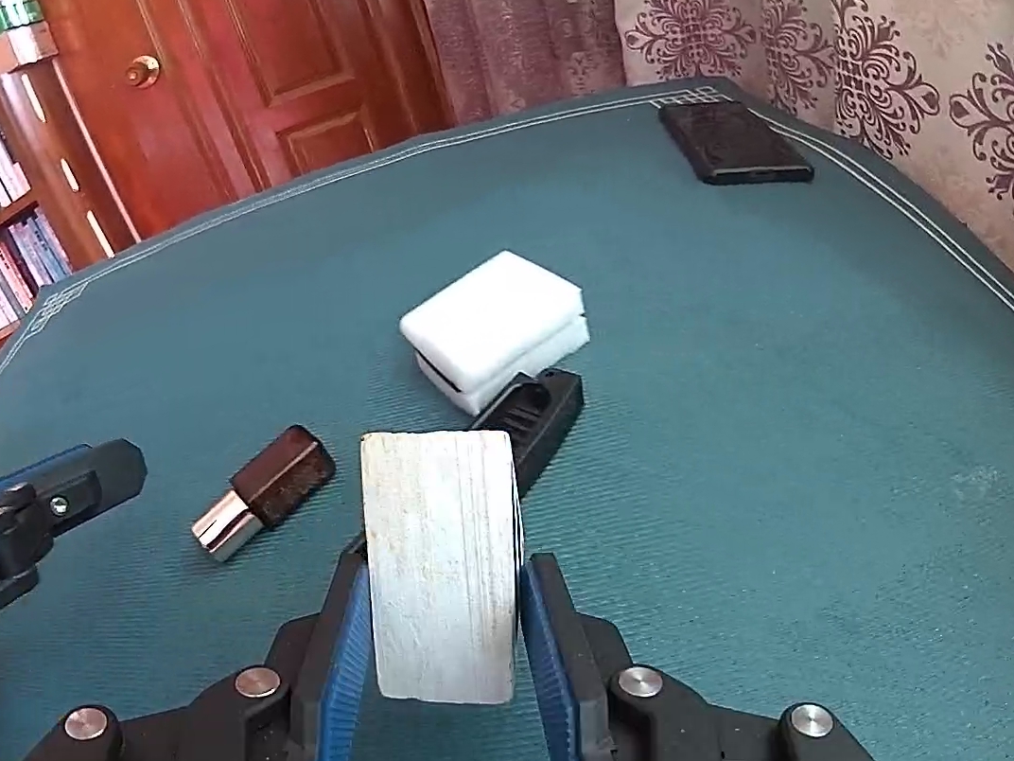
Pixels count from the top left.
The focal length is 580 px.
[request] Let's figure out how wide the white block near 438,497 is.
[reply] 30 millimeters wide.
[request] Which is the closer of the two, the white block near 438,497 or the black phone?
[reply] The white block is in front.
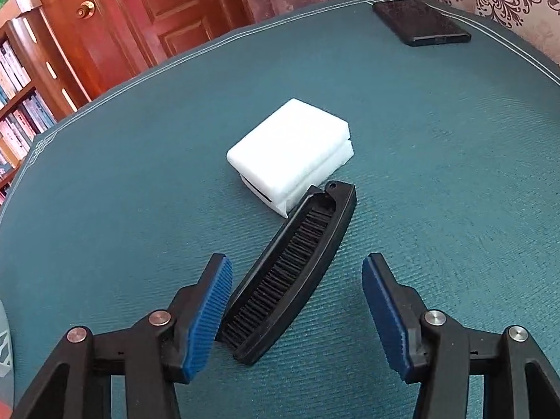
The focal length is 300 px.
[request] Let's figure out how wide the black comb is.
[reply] 29 millimeters wide.
